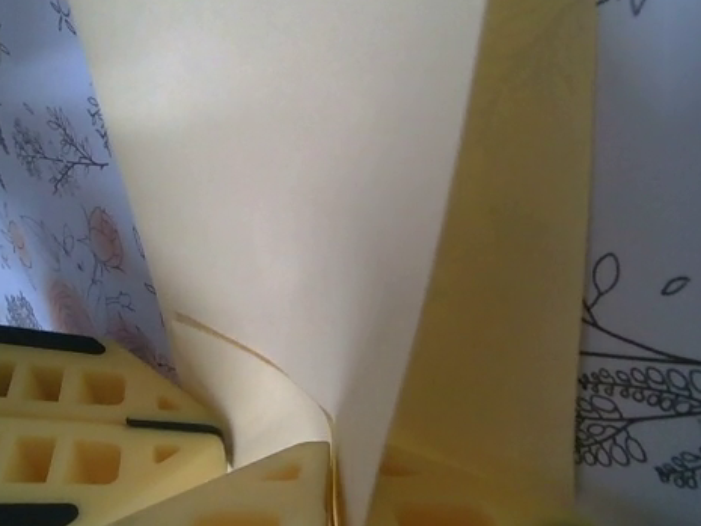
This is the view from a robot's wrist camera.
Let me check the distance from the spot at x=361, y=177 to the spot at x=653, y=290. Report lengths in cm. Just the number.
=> 4.0
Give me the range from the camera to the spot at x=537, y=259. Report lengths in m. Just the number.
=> 0.069
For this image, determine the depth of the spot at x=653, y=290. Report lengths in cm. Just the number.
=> 6.2
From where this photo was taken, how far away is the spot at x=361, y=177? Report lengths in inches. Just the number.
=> 3.3
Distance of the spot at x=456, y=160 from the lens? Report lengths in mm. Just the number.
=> 72
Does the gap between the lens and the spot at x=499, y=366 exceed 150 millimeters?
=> No
